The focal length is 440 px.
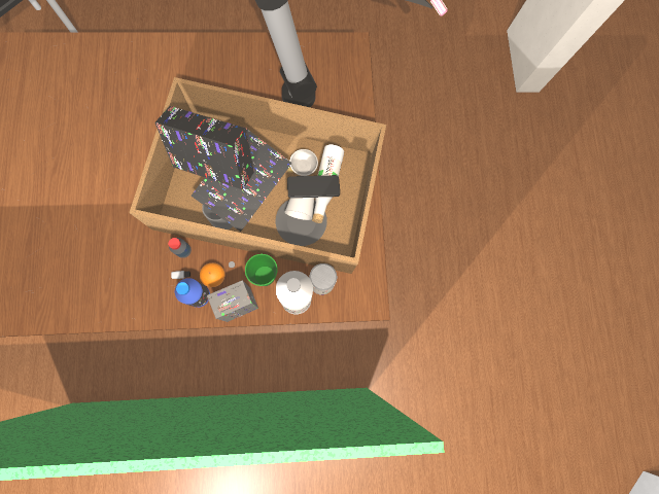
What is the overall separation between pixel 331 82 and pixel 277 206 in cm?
45.3

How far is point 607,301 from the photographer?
201.0 centimetres

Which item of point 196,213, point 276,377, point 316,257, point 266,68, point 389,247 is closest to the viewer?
point 316,257

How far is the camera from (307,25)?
223.8cm

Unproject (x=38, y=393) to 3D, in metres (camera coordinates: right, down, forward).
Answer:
(-1.192, 0.601, 1.791)

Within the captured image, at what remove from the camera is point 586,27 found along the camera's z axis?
5.797 ft

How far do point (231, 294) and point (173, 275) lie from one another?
0.25 metres

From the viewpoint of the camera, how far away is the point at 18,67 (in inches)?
53.91

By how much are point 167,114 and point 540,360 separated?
5.866ft

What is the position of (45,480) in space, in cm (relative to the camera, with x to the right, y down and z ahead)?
(-112.0, 92.0, 172.5)

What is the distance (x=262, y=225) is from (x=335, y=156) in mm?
296

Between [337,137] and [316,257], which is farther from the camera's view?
[337,137]

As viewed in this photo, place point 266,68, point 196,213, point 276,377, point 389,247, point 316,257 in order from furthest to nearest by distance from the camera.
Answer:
point 389,247 > point 276,377 > point 266,68 > point 196,213 > point 316,257

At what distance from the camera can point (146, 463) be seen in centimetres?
80.1

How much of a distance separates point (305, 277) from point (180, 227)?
38.6 centimetres

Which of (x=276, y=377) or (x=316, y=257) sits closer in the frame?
(x=316, y=257)

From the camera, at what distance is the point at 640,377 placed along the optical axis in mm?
1943

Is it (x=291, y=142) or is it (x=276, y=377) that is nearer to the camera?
(x=291, y=142)

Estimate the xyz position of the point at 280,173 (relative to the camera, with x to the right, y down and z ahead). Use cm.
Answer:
(-13.3, -20.0, 118.8)

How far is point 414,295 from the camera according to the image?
1965 millimetres

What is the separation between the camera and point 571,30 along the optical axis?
70.12 inches

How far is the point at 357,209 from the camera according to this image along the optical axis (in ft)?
4.35

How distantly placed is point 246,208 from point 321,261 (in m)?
0.25
